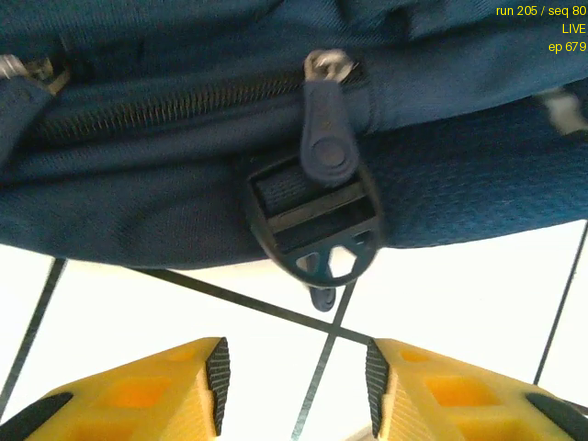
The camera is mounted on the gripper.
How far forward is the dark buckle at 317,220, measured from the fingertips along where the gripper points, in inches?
about 0.5 in

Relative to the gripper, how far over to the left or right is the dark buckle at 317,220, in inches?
right by 0.2 in

